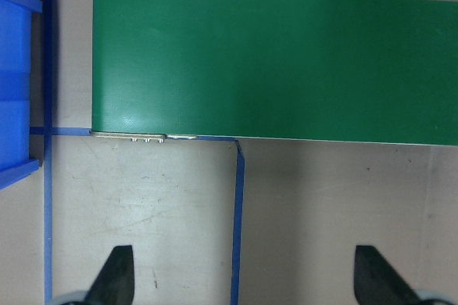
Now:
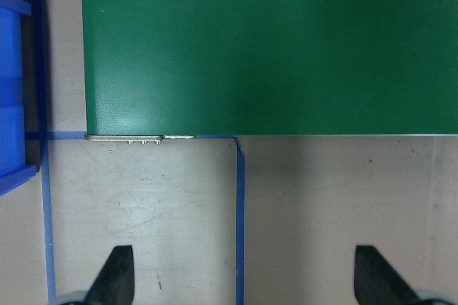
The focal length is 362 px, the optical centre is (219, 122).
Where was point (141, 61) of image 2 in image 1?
[147, 61]
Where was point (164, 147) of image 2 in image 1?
[166, 146]
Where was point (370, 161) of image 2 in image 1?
[368, 169]
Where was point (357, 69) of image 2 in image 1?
[358, 77]
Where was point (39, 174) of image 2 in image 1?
[42, 168]
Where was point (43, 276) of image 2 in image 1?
[40, 270]
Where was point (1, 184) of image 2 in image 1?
[5, 176]
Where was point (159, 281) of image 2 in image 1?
[155, 279]
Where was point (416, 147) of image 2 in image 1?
[413, 156]
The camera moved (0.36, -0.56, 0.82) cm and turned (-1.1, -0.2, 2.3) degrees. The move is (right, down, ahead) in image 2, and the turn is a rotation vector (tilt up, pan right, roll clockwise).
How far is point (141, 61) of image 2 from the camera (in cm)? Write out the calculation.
Same point in image 1: (147, 61)
Lens distortion: small
Without the rotation = (147, 61) rotated by (1.1, 0.2, -2.3) degrees = (146, 57)
Disparity in x = 146 - 141 = 5 px, too small to triangulate
Depth ≈ 36.4 cm
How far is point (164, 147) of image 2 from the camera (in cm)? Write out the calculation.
Same point in image 1: (166, 146)
Lens distortion: small
Without the rotation = (166, 146) rotated by (1.1, 0.2, -2.3) degrees = (168, 141)
Disparity in y = 141 - 147 = -6 px, too small to triangulate
Depth ≈ 44.4 cm
